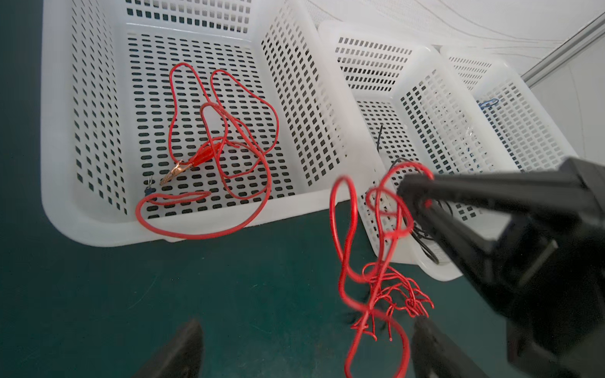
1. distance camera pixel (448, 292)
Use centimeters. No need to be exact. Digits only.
38
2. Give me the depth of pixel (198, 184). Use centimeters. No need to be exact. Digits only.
30
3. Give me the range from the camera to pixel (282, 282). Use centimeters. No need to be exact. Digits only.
30
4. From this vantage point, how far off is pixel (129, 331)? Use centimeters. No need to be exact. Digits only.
23
